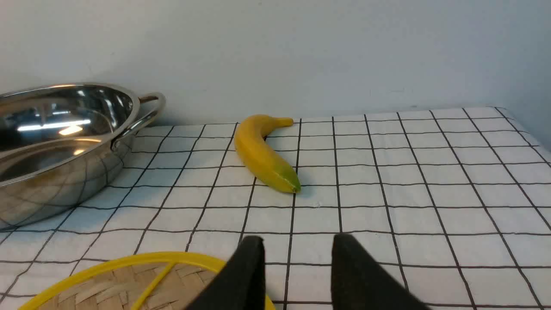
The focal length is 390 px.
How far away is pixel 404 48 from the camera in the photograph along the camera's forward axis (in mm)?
505

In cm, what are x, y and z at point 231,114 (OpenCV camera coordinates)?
(-7.7, -7.1, 57.9)

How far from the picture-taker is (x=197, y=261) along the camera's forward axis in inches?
13.43

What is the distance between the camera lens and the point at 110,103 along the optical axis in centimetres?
52.6

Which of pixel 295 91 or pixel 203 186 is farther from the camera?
pixel 295 91

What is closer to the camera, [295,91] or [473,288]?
[473,288]

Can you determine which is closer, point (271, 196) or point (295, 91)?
point (271, 196)

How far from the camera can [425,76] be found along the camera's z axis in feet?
1.726

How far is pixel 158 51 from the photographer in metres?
0.528

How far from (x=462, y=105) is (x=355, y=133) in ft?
0.527

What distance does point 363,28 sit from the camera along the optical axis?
0.493m

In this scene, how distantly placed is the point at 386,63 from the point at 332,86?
0.076 metres

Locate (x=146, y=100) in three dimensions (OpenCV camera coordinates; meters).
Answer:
(-0.193, -0.087, 0.550)

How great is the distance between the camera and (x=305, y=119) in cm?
57.2

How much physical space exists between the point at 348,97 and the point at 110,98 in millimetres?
324

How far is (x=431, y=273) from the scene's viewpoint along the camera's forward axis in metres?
0.312

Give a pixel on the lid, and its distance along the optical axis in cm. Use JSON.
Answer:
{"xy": [129, 275], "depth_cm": 33.1}

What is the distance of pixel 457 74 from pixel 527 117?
0.418 feet
